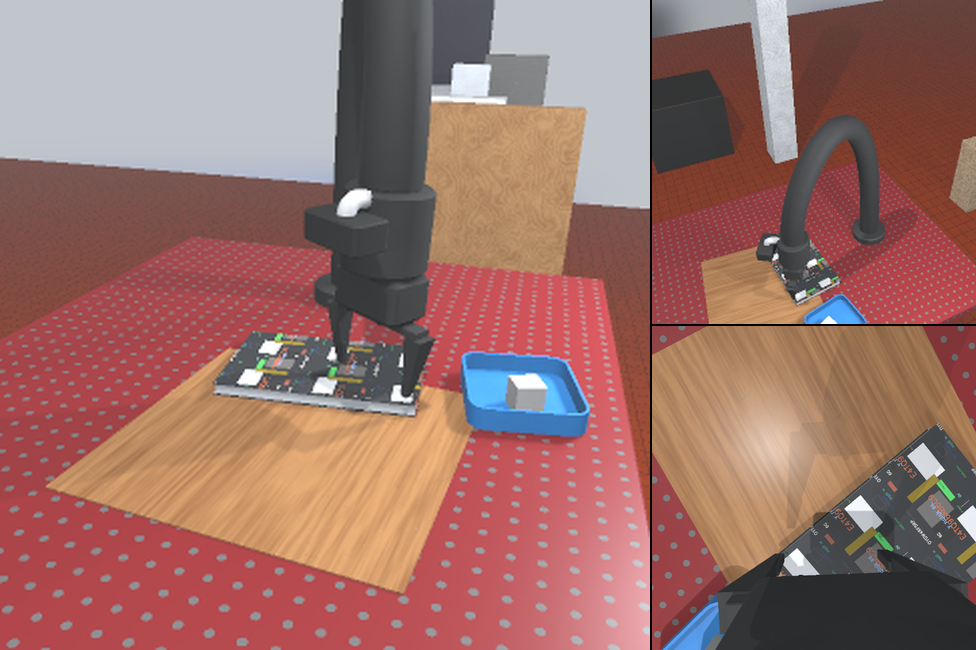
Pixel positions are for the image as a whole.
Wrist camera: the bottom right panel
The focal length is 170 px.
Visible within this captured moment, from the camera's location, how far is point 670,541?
0.477 feet

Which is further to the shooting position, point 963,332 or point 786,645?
point 963,332

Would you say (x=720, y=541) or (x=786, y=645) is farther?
(x=720, y=541)

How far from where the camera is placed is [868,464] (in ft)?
0.493

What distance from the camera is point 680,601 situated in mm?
146

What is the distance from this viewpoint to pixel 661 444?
14.4 cm

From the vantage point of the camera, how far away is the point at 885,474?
139 mm

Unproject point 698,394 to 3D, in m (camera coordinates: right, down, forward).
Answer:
(-0.098, -0.080, 0.145)

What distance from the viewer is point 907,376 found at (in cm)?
15.1

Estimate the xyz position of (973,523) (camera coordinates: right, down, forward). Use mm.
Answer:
(133, 30, 142)

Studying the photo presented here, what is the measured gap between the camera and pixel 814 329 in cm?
14.8

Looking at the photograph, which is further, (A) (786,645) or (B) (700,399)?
(B) (700,399)

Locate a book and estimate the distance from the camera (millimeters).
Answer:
(905, 517), 140 millimeters

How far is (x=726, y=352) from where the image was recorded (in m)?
0.146

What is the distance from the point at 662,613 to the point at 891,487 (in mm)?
224

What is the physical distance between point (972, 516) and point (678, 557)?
0.828ft

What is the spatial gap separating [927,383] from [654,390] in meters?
0.235

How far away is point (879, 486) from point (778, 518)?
89 millimetres
